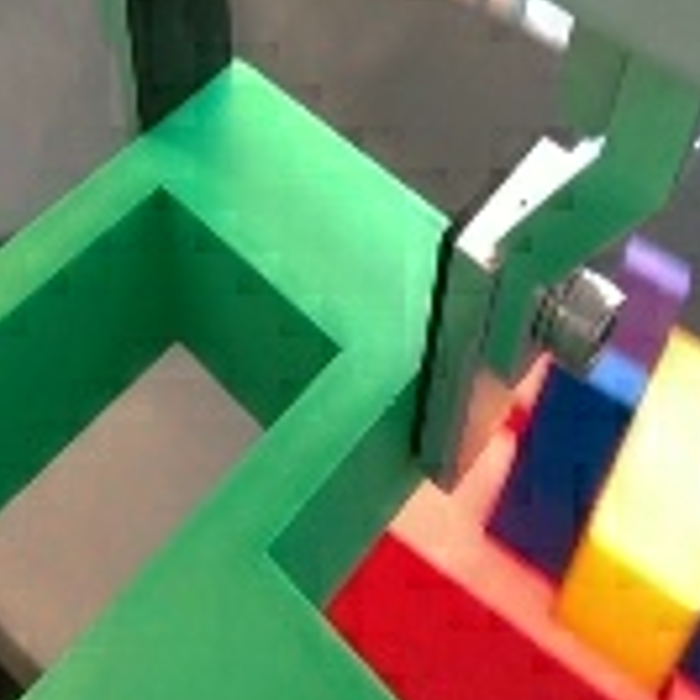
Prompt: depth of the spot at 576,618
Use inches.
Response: 10.8

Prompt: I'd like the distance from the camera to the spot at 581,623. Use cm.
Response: 27.5

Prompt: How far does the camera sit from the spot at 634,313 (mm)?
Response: 400

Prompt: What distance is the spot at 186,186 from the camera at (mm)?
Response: 134

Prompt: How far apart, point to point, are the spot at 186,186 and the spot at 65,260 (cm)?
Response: 2.2

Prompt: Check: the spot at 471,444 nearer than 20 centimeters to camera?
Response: yes

